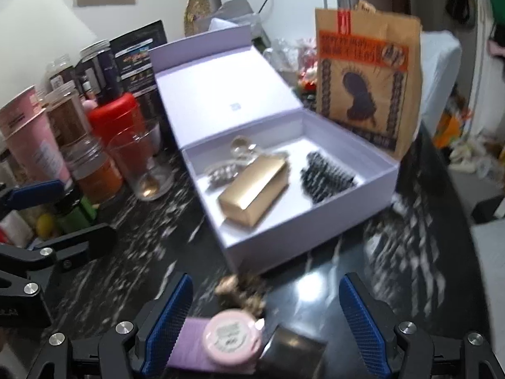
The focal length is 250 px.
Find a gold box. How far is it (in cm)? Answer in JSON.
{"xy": [245, 201], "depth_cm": 28.7}
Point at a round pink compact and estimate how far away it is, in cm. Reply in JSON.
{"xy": [231, 337], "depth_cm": 17.8}
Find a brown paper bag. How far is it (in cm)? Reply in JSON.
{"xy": [368, 54], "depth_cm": 28.2}
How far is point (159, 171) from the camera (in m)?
0.363
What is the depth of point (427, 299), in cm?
20.6
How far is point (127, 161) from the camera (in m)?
0.325
